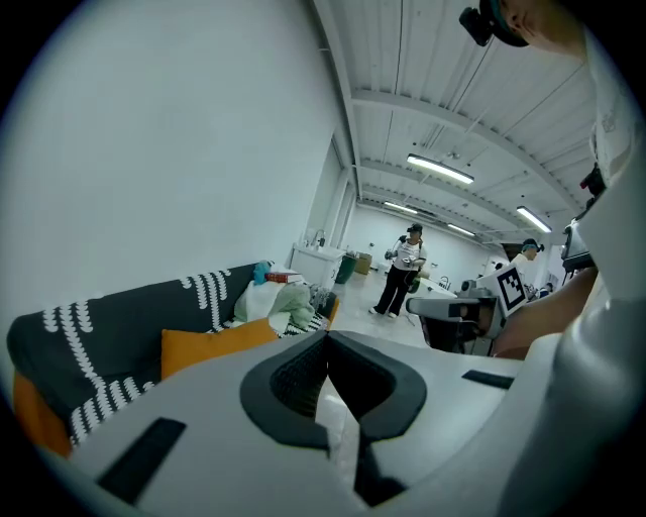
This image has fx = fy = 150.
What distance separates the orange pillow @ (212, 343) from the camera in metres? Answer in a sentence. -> The camera is 0.5 m from the orange pillow @ (212, 343).
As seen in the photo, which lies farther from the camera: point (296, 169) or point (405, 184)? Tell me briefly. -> Probably point (405, 184).
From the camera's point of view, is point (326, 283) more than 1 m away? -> yes
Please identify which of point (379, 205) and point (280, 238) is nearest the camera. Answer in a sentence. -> It looks like point (280, 238) is nearer.
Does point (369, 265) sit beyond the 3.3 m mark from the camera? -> yes
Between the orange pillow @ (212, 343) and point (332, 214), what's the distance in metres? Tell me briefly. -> Around 3.0 m.
